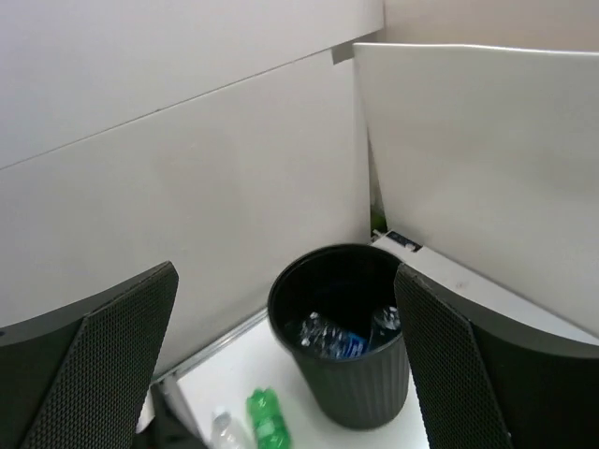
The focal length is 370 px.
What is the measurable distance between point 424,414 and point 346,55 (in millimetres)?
786

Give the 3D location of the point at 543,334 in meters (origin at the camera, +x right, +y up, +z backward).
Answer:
(0.055, -0.024, -0.082)

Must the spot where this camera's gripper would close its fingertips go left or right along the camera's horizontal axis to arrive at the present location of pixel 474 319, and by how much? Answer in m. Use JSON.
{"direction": "right", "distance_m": 0.050}

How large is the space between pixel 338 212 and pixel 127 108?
572 mm

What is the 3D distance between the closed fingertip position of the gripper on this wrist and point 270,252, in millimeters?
768

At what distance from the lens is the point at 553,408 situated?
59 millimetres

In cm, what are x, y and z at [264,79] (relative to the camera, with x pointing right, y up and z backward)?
(-6.7, 28.7, -69.4)

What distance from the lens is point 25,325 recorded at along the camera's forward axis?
85mm

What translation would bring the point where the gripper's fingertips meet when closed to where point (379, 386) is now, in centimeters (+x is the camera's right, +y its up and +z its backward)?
(12.7, -22.0, -40.1)

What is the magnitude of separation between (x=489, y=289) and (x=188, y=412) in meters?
0.714

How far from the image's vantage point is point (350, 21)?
0.738 metres

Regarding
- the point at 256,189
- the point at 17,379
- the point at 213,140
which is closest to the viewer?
the point at 17,379

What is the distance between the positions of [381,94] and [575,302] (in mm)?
567

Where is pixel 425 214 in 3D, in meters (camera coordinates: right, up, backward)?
(0.313, 0.039, -0.913)

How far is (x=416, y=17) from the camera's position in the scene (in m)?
0.732

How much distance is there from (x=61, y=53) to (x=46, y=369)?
0.586 m

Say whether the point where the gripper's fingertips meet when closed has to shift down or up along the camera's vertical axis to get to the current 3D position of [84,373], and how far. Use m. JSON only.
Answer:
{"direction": "down", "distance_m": 0.018}

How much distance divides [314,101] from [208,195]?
30.0cm

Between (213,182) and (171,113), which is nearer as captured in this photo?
(171,113)

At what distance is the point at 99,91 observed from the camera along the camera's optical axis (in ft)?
1.818

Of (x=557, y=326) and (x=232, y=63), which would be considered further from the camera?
(x=557, y=326)

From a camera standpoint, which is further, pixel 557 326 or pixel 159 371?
pixel 159 371

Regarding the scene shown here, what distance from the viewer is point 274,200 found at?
0.844m

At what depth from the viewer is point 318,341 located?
2.090ft

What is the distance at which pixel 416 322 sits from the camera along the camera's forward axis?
0.408ft

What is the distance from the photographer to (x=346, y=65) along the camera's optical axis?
2.565ft

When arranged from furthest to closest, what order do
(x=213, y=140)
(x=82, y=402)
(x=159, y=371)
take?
(x=159, y=371) → (x=213, y=140) → (x=82, y=402)
